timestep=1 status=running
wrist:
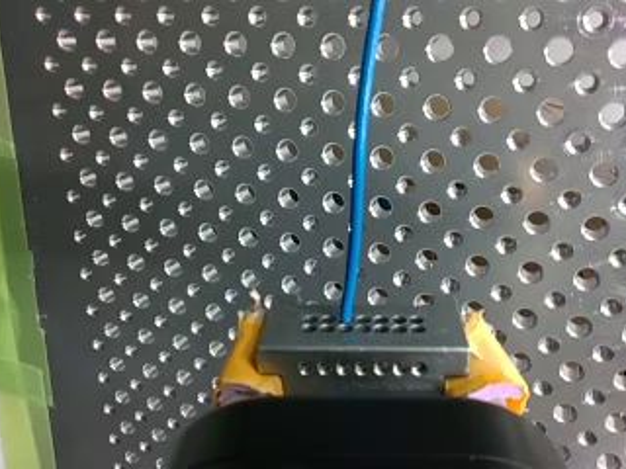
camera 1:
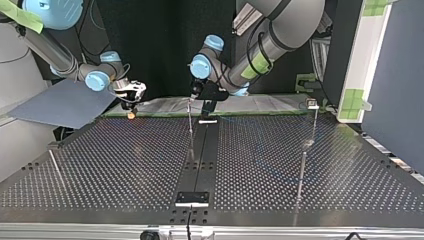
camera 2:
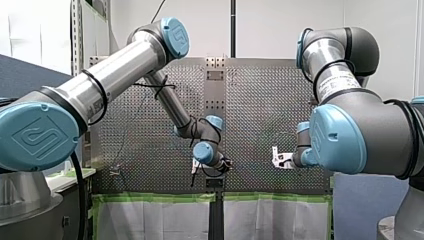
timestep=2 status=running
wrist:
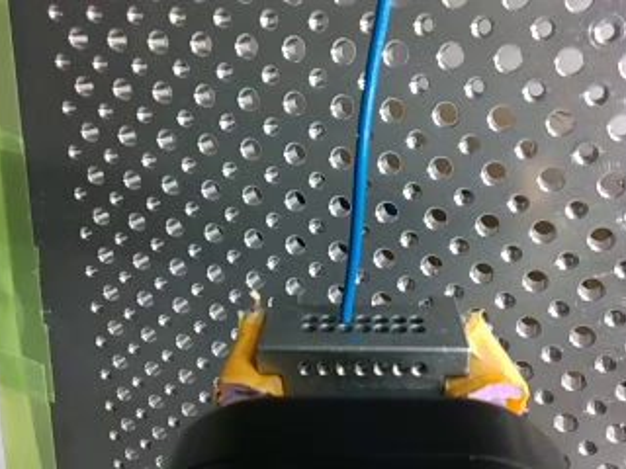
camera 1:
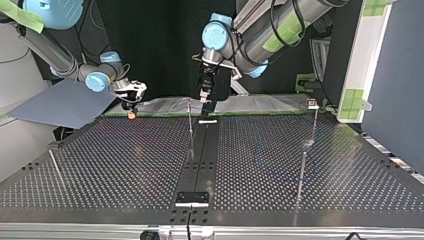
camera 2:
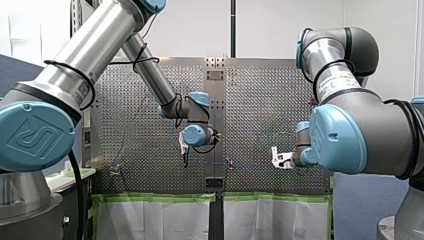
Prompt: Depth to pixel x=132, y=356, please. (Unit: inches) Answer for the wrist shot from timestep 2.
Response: around 12.4 in

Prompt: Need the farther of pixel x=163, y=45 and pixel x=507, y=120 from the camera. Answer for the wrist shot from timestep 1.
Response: pixel x=163, y=45

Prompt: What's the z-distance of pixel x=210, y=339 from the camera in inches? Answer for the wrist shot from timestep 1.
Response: around 11.4 in

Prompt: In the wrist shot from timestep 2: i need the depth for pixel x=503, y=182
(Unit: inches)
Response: around 8.5 in

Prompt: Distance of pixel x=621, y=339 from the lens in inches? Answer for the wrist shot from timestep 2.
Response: around 8.6 in

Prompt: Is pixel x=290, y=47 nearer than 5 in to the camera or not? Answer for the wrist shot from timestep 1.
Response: no

